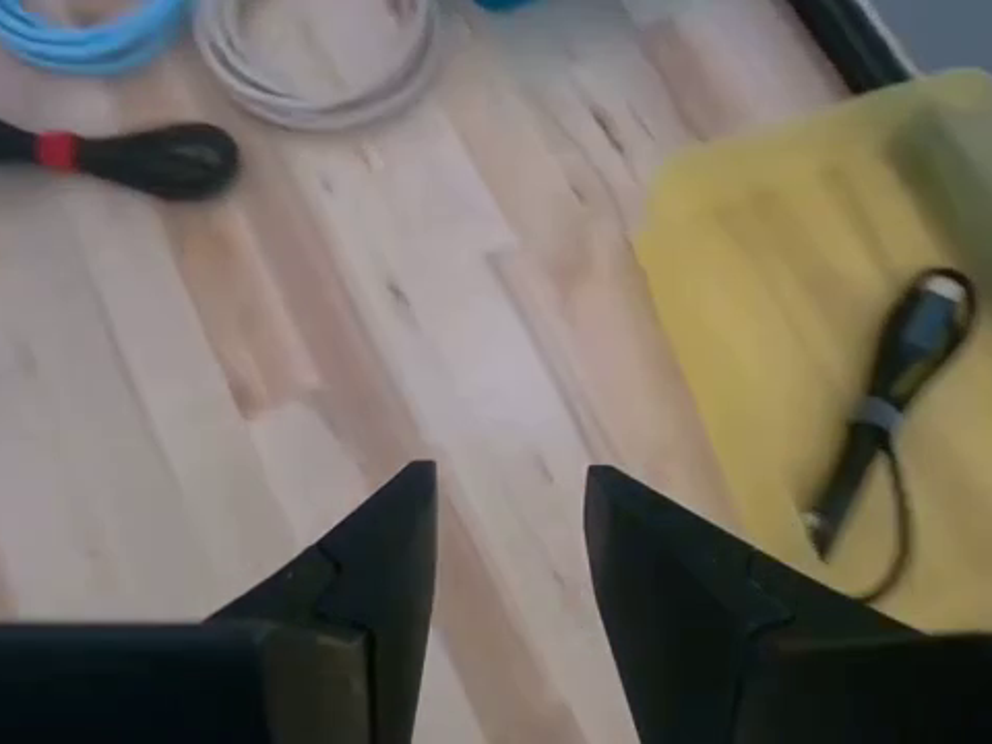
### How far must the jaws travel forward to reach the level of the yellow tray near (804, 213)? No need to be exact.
roughly 30cm

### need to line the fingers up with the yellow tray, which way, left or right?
right

